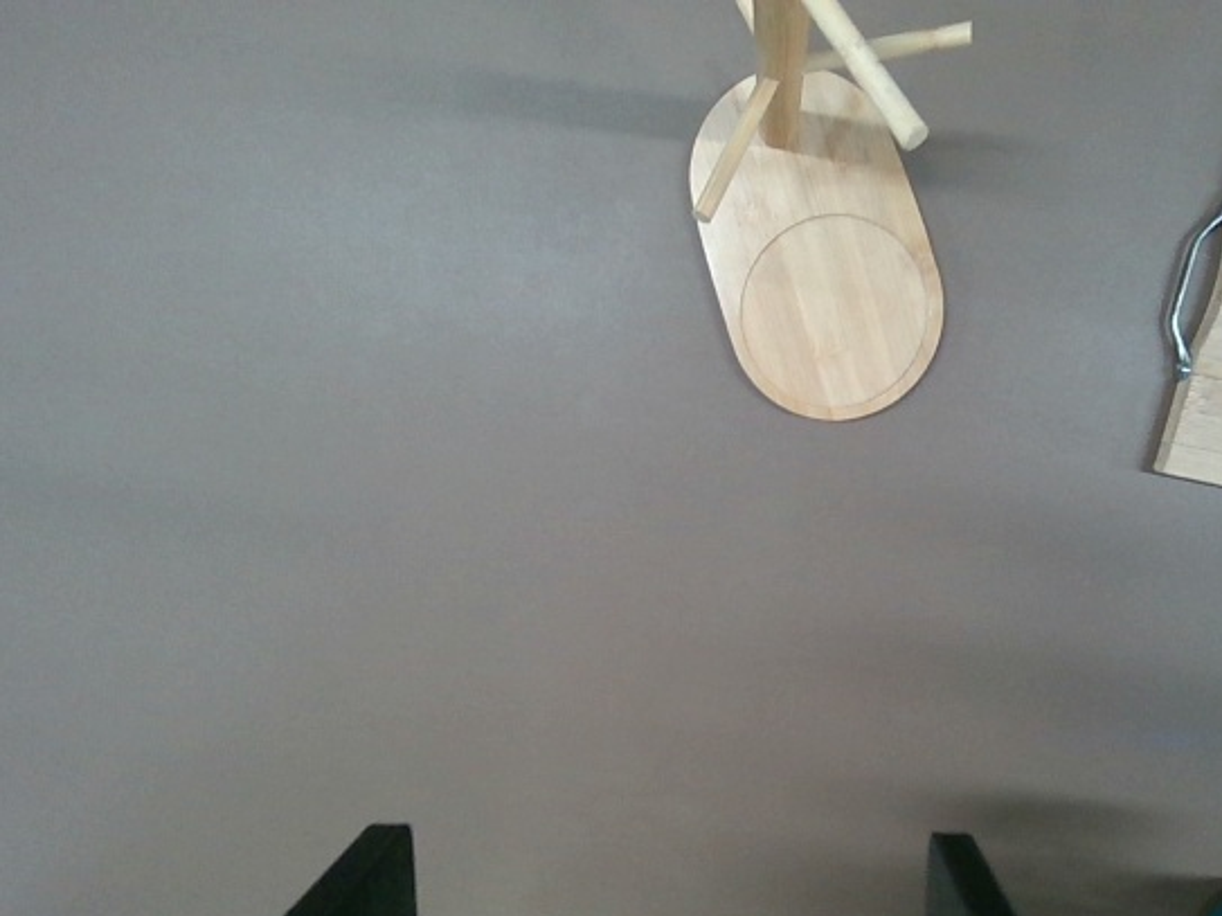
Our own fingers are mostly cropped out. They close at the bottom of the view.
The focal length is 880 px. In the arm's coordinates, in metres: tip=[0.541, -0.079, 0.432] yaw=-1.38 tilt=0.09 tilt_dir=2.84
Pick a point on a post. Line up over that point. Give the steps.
Post: pixel (788, 50)
Going straight down, the gripper lands at: (738, 534)
Error right in the image: about 0.031 m
Error up in the image: about 0.241 m
Image right, in the arm's axes = (cos(yaw), sin(yaw)) = (cos(-1.38), sin(-1.38)) = (0.190, -0.982)
Image up, in the arm's axes = (-sin(yaw), cos(yaw)) = (0.982, 0.190)
Move = error right * image right + error up * image up = 0.031 * (0.190, -0.982) + 0.241 * (0.982, 0.190) = (0.243, 0.015) m
New position = tip + move = (0.541, -0.079) + (0.243, 0.015) = (0.784, -0.064) m
Distance to move = sqrt(0.243^2 + 0.015^2) = 0.243 m
Lined up before the move (within 0.02 m)? 0.243 >= 0.02, so no
